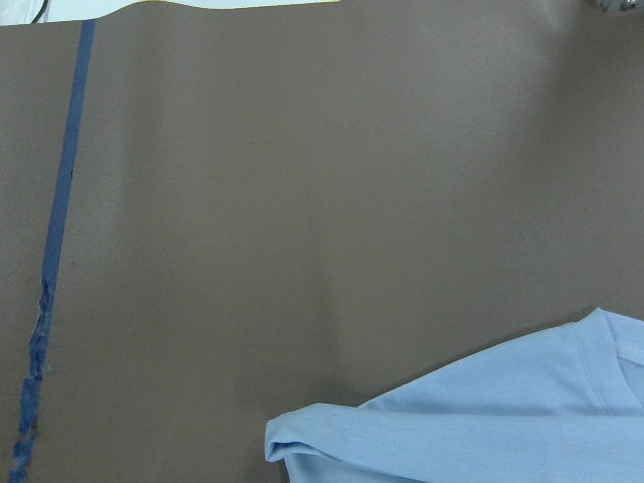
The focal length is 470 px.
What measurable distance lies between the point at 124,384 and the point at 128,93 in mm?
193

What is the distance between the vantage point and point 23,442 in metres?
0.243

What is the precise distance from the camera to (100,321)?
0.264m

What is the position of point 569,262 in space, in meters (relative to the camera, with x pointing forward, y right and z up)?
(0.268, 0.141, -0.010)

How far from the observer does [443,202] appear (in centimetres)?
28.3

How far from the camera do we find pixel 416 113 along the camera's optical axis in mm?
307

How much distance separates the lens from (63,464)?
9.39 inches

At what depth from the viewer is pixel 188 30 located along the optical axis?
33.7cm

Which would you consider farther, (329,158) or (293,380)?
(329,158)

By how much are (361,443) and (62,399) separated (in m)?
0.160

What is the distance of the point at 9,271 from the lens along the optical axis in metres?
0.277

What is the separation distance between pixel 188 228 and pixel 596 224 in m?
0.242

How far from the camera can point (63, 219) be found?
288 millimetres

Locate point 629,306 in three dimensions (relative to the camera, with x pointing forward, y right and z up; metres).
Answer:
(0.257, 0.169, -0.034)

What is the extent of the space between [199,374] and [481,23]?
29.9 centimetres

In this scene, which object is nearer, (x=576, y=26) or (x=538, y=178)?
(x=538, y=178)

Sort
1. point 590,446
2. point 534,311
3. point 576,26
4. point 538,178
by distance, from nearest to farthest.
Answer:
point 590,446, point 534,311, point 538,178, point 576,26

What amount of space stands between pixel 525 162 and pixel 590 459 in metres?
0.169

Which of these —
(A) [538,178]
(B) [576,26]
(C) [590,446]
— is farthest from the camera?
(B) [576,26]

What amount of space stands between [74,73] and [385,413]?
11.97 inches

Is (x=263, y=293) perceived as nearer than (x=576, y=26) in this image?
Yes

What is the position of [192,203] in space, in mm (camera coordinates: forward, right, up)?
(289, -80, 25)

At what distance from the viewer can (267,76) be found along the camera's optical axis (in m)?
0.321
